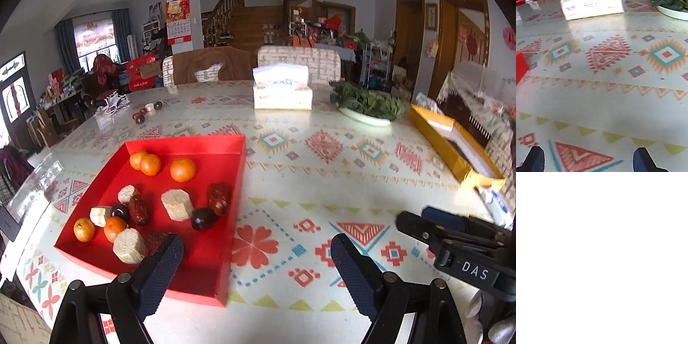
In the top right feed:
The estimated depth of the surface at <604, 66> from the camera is 0.27 m.
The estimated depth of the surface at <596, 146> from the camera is 0.18 m.
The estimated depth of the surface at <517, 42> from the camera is 0.44 m.
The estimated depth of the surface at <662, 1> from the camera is 0.35 m.
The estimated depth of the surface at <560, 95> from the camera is 0.25 m.
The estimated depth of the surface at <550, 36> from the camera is 0.41 m.
